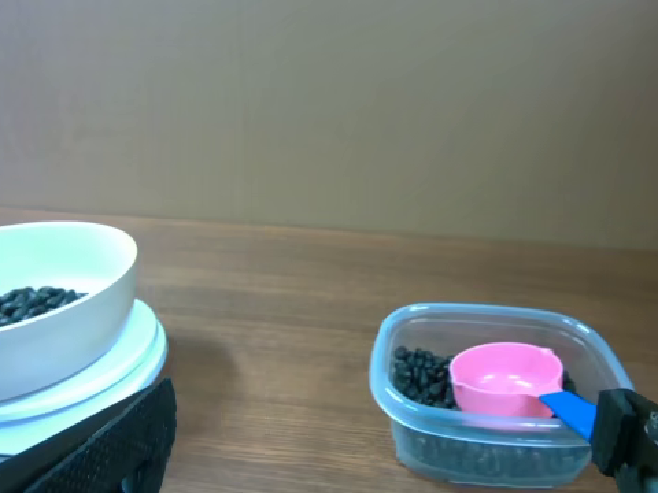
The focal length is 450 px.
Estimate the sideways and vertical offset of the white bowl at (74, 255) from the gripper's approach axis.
Left by 10.6 inches, down by 3.6 inches.
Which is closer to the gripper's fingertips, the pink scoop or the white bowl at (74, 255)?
The pink scoop.
